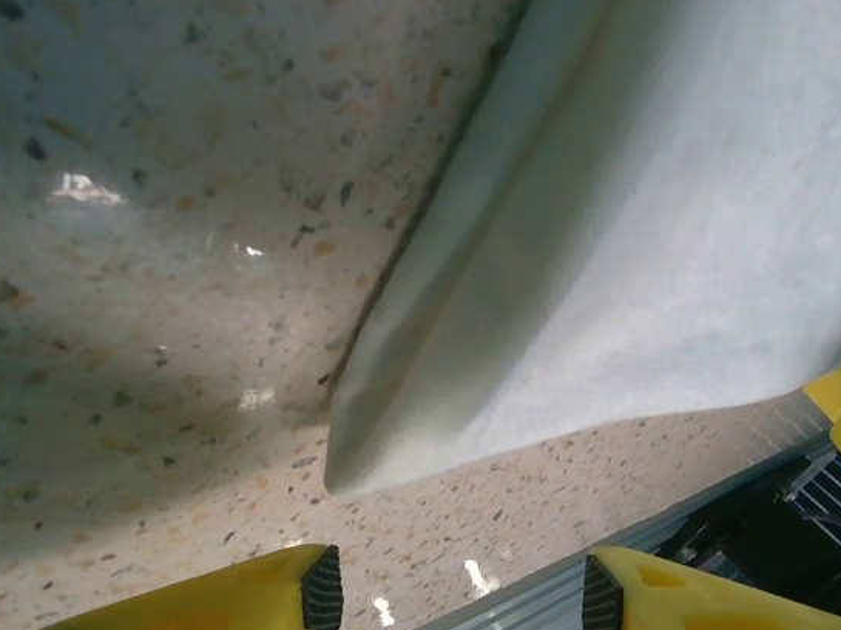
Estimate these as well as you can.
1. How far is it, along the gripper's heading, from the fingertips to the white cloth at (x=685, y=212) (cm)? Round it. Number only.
4
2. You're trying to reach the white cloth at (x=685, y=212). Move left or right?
right
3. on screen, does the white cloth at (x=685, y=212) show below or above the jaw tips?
above
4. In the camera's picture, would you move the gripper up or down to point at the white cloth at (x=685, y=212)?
up
